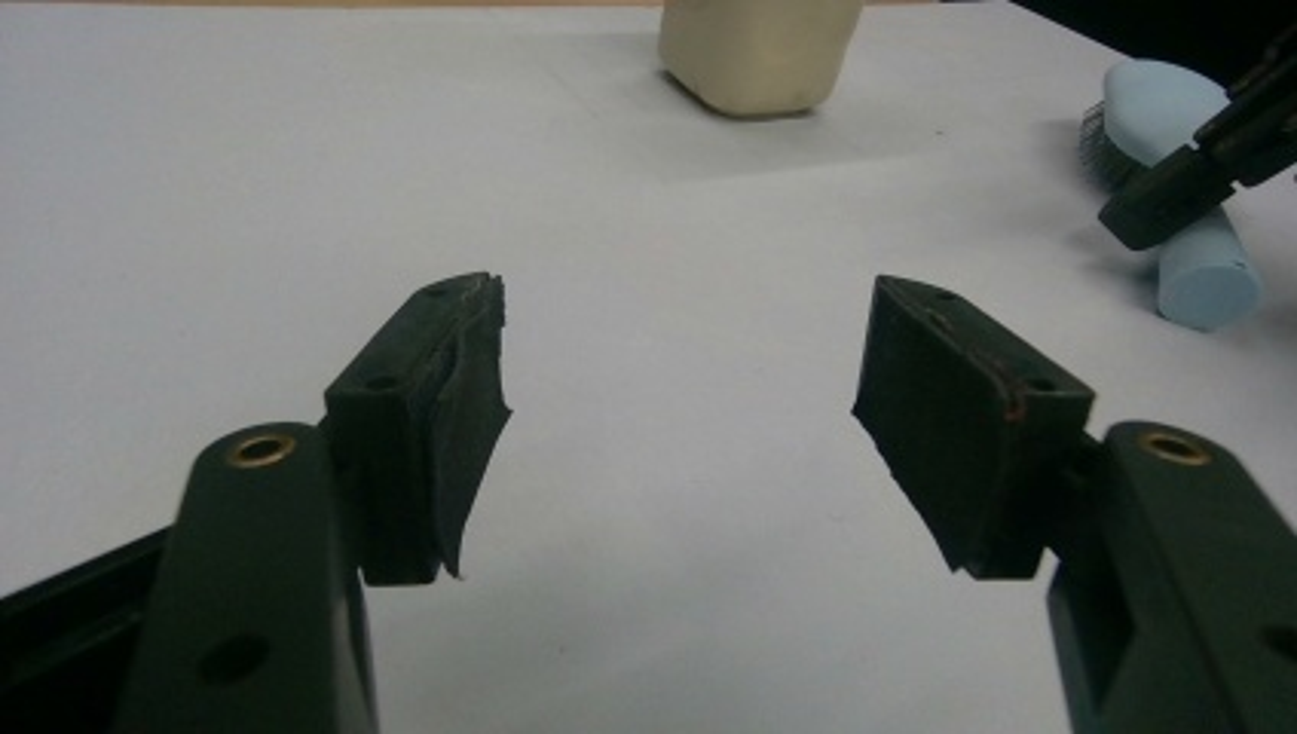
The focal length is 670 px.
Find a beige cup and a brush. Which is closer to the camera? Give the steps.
Beige cup: at (754, 53), depth ≈ 31.6 cm
Brush: at (1160, 102), depth ≈ 35.1 cm
Compare the depths: 31.6 < 35.1
Closer: beige cup
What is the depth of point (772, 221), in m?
0.276
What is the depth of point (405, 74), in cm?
32.4
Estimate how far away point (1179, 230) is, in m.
0.270
